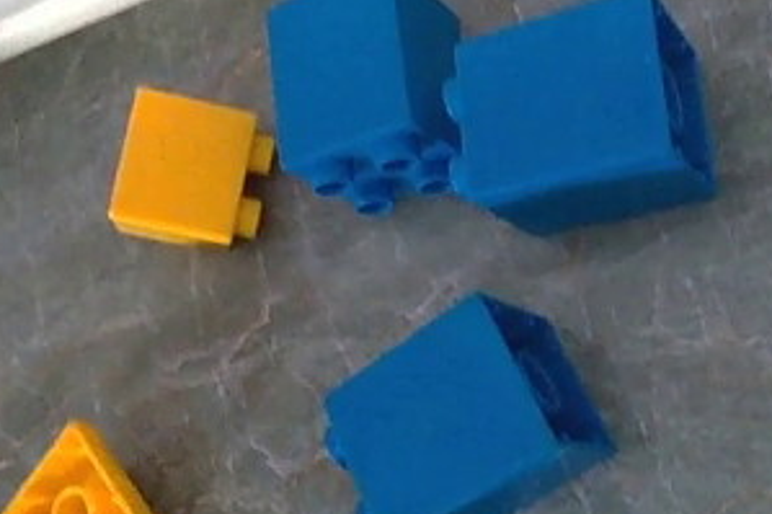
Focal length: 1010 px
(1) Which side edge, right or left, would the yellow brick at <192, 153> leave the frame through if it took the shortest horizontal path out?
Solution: Left.
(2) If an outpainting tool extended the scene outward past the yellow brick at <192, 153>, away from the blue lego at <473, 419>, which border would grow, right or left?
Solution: Left.
